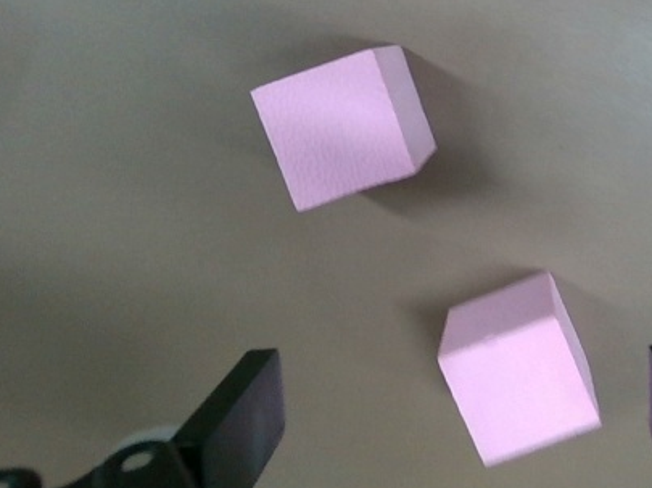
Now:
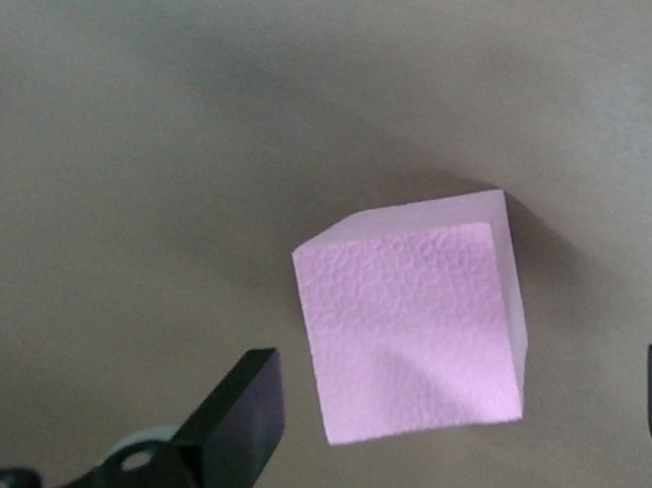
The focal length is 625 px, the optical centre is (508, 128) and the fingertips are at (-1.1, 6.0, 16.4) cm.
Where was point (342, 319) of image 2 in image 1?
[290, 128]
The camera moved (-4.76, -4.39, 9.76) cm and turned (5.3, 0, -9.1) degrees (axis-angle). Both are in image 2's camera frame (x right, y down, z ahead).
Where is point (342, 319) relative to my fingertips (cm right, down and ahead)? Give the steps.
In image 1: (290, 128)
Lens distortion: small
Without the rotation = (290, 128) rotated by (-5.3, 0, 9.1) degrees = (288, 151)
Disparity in y = 151 - 319 = -168 px
Pixels from centre = 151 - 128 = 23 px
Depth = (focal length * move down - pixels from centre * move ahead) / disparity = (625 * (-4.39) - 23 * 9.76) / (-168) = (-2743.75 - 224.48) / (-168) = -2968.23 / (-168) = 17.7 cm
Right of the camera = (x - centre x) * depth / focal length = (342 - 508) * 17.7 / 625 = -4.7 cm
Down from the camera = (y - centre y) * depth / focal length = (319 - 128) * 17.7 / 625 = 5.4 cm
From the fingertips = (right, down, depth) - fingertips = (-4.7, 5.4, 17.7) - (-1.1, 6.0, 16.4) = (-3.6, -0.6, 1.3) cm
Between the fingers? maybe
